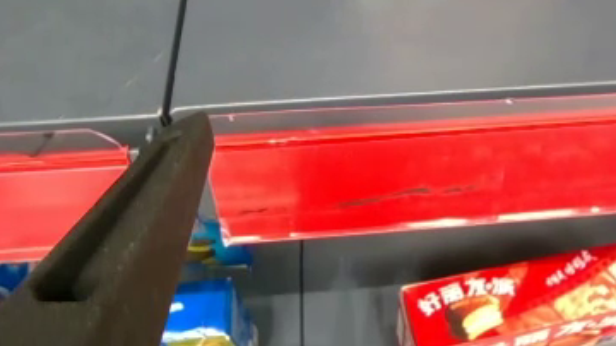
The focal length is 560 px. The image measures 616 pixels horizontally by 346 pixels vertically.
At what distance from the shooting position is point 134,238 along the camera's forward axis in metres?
0.091

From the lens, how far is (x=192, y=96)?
18.7cm

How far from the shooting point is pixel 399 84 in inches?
7.09

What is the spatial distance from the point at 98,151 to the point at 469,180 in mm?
119

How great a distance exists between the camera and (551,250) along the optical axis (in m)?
0.545

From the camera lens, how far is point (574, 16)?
0.188 m

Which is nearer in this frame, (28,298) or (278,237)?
(28,298)

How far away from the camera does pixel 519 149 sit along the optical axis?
172mm

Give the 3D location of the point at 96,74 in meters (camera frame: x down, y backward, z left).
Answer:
(-0.033, -0.196, 0.069)

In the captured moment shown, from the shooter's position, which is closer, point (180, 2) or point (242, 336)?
point (180, 2)

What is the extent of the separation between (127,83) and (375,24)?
3.37 inches

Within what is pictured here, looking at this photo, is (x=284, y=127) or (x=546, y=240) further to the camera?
(x=546, y=240)

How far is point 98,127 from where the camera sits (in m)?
0.186

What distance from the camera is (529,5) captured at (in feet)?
0.630

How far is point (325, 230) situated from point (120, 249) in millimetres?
110

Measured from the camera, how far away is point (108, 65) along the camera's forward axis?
0.198m

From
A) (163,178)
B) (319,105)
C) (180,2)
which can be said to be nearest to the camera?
(163,178)

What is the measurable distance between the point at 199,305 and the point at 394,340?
0.631ft

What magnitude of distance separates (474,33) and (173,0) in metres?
0.110

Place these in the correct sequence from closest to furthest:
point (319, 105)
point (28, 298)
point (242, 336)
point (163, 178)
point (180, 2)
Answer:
point (28, 298) → point (163, 178) → point (319, 105) → point (180, 2) → point (242, 336)

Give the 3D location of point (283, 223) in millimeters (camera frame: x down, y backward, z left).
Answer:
(17, -192, 8)

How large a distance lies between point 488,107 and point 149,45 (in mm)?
118

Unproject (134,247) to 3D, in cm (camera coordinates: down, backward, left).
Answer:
(1.1, -9.0, 2.6)
